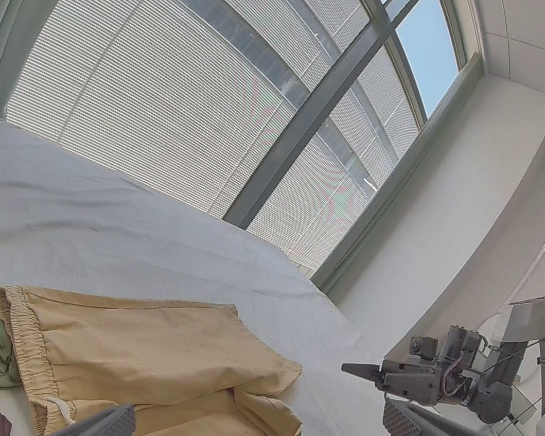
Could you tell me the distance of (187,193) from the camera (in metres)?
1.419

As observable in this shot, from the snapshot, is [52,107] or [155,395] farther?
[52,107]

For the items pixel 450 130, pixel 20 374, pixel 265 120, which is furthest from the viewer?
pixel 450 130

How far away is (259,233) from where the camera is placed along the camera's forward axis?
1730 millimetres

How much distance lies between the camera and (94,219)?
548 mm

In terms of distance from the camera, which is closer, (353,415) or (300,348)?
(353,415)

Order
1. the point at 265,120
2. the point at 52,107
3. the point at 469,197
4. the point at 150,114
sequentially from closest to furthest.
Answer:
the point at 52,107 < the point at 150,114 < the point at 265,120 < the point at 469,197

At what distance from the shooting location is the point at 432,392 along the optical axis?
0.258 metres

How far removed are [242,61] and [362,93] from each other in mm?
864

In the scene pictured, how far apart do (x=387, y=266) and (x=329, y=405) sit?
178.1 centimetres

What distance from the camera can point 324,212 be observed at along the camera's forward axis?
2.013 metres

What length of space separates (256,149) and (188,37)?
2.267 ft

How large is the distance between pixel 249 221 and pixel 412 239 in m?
1.334

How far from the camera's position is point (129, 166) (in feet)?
3.795

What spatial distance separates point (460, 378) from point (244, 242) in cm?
110.5

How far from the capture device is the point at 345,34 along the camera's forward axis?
152.6 centimetres

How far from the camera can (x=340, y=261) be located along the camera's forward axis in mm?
2128

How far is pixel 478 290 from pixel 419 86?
1882mm

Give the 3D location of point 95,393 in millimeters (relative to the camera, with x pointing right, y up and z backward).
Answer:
(-168, -159, -183)

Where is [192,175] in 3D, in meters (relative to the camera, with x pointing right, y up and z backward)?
(-0.417, 0.235, -1.391)

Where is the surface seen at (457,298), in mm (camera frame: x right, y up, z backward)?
(1807, -695, -2213)

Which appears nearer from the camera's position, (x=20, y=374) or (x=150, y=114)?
(x=20, y=374)

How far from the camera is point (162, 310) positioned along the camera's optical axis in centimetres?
42.0
